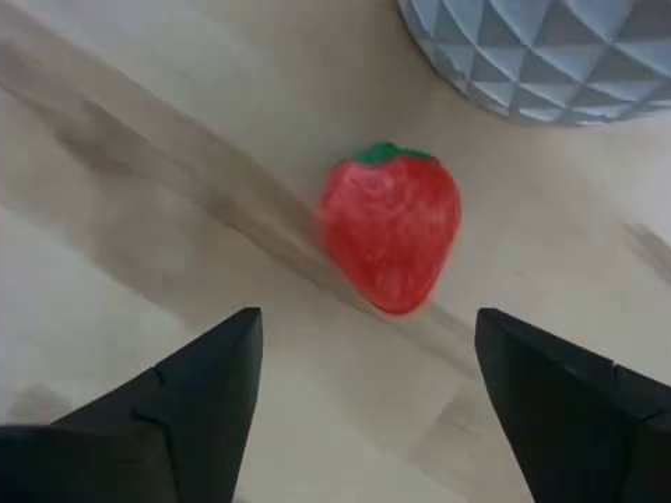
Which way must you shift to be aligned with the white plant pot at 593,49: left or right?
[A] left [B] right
[B]
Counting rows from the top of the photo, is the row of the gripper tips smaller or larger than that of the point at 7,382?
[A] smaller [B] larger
[A]
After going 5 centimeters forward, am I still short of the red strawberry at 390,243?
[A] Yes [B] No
[B]
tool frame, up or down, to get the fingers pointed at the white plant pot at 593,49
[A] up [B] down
[A]
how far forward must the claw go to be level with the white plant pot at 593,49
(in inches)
0.5 inches
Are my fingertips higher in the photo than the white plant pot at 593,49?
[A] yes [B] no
[B]
